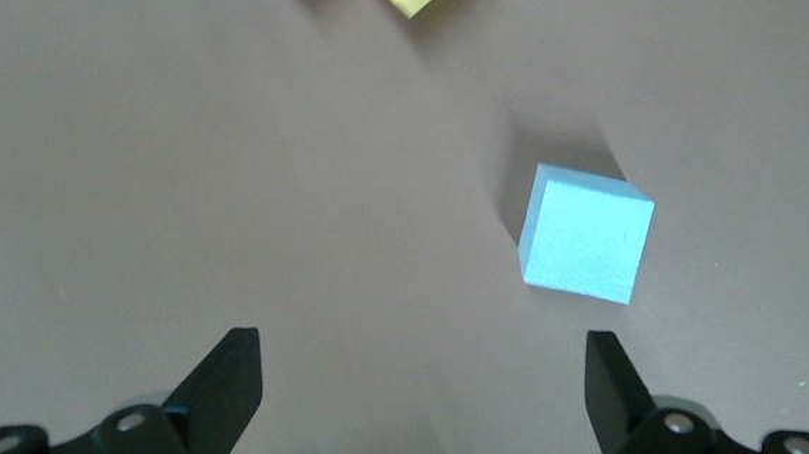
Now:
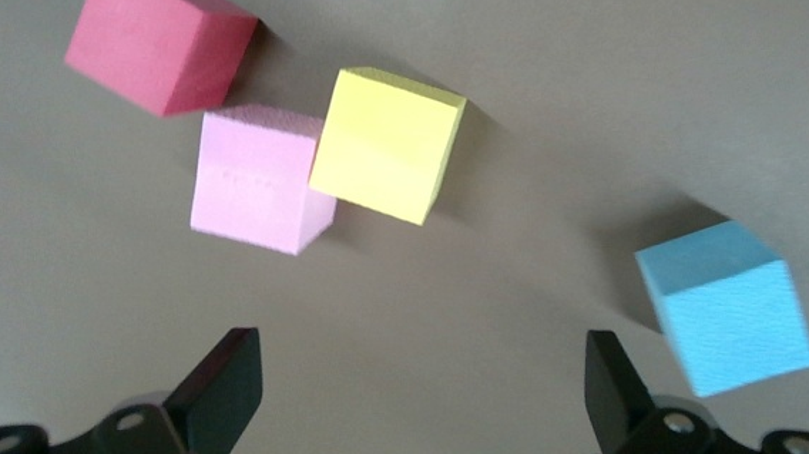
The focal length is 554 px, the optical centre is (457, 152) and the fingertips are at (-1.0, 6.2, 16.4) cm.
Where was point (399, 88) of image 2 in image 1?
out of view
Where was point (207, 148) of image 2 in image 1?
out of view
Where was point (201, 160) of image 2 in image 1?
out of view
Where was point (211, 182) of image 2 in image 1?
out of view
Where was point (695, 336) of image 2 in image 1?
[552, 228]
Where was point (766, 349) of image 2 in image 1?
[599, 270]
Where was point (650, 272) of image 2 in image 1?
[541, 182]
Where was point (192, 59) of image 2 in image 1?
out of view
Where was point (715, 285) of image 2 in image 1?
[594, 195]
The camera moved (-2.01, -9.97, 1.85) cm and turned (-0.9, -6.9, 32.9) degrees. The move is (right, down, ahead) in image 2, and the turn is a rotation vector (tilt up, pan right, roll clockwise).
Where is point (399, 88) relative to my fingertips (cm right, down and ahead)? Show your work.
Match in image 1: out of view, so can't triangulate
Depth by eye ≈ 26.6 cm
Right of the camera = (x − centre x) × depth ÷ focal length = (399 − 457) × 26.6 ÷ 554 = -2.8 cm
Down from the camera = (y − centre y) × depth ÷ focal length = (88 − 152) × 26.6 ÷ 554 = -3.1 cm
From the fingertips = (right, down, depth) − fingertips = (-2.8, -3.1, 26.6) − (-1.0, 6.2, 16.4) = (-1.8, -9.3, 10.2) cm
Would closing now pinch that exact spot? no
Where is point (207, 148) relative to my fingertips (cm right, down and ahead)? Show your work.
Match in image 1: out of view, so can't triangulate
Depth by eye ≈ 28.2 cm
Right of the camera = (x − centre x) × depth ÷ focal length = (207 − 457) × 28.2 ÷ 554 = -12.7 cm
Down from the camera = (y − centre y) × depth ÷ focal length = (148 − 152) × 28.2 ÷ 554 = -0.2 cm
From the fingertips = (right, down, depth) − fingertips = (-12.7, -0.2, 28.2) − (-1.0, 6.2, 16.4) = (-11.7, -6.4, 11.8) cm
Would closing now pinch that exact spot? no
